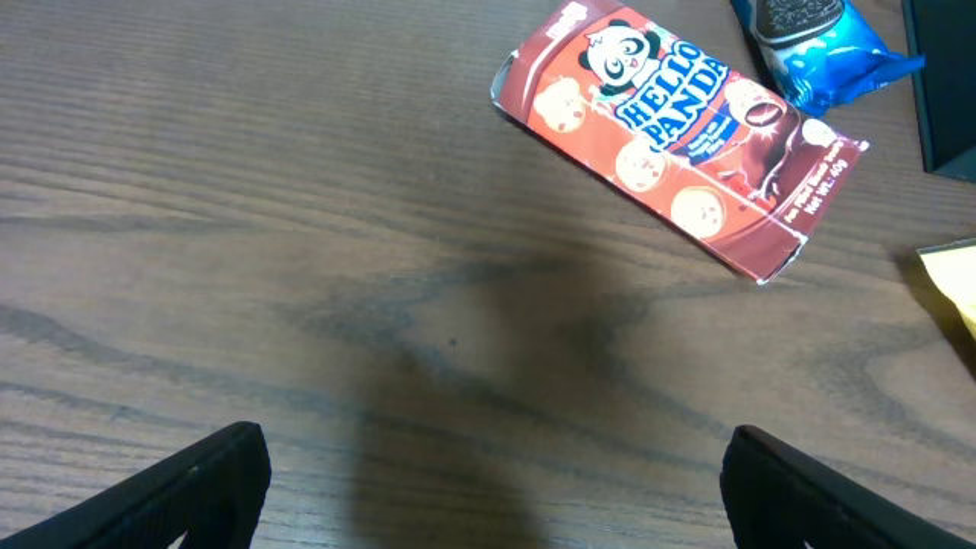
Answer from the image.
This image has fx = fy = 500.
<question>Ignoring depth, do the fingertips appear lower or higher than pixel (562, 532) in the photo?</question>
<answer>higher</answer>
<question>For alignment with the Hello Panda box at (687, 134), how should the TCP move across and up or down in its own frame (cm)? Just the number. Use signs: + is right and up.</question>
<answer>(8, 4)</answer>
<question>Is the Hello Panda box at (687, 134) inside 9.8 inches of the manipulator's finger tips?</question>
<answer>yes</answer>
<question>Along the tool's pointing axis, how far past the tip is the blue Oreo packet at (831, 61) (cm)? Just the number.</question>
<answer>17</answer>
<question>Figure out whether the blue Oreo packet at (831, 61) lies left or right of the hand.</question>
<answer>right</answer>
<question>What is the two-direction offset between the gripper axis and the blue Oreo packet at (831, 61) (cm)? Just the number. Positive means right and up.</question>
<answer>(16, 6)</answer>
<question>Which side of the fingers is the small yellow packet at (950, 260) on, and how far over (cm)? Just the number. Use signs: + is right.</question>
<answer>20</answer>
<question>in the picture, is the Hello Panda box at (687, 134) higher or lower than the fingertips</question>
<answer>higher</answer>
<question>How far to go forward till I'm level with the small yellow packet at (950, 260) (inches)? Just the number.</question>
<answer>5</answer>
